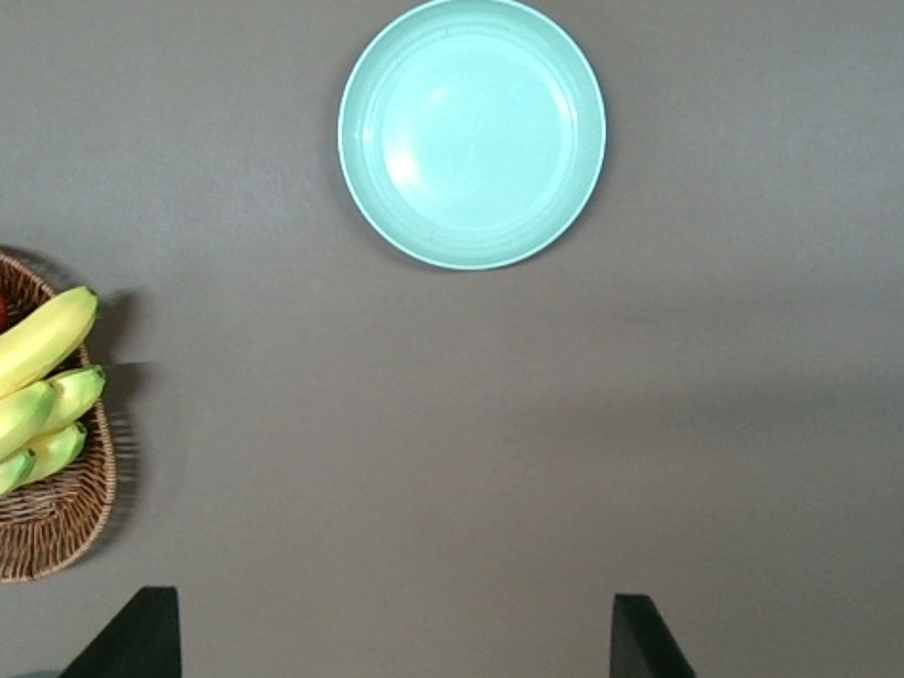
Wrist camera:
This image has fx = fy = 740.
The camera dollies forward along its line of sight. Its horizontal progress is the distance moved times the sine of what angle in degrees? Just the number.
8

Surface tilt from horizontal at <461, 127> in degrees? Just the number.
1

